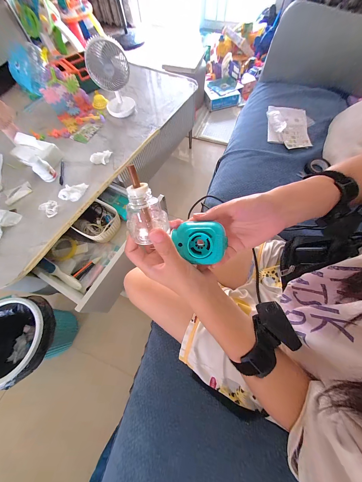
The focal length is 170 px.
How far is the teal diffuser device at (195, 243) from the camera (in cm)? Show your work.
Edges: (172, 240), (227, 240)
Real span ≈ 6.8 cm
Span in the image = 227 - 172 = 55 px
Depth = focal length × real span / span in the image = 170 × 6.8 / 55 = 21.0 cm
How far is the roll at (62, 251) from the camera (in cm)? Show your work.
Edges: (50, 250), (76, 250)
Real span ≈ 10.1 cm
Span in the image = 76 - 50 = 26 px
Depth = focal length × real span / span in the image = 170 × 10.1 / 26 = 66.0 cm
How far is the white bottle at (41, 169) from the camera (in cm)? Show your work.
Edges: (30, 158), (54, 180)
Real span ≈ 12.4 cm
Span in the image = √((54 - 30)² + (180 - 158)²) = 33 px
Depth = focal length × real span / span in the image = 170 × 12.4 / 33 = 63.9 cm
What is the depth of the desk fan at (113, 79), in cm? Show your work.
Edges: (93, 37), (131, 114)
Real span ≈ 37.6 cm
Span in the image = √((131 - 93)² + (114 - 37)²) = 86 px
Depth = focal length × real span / span in the image = 170 × 37.6 / 86 = 74.3 cm
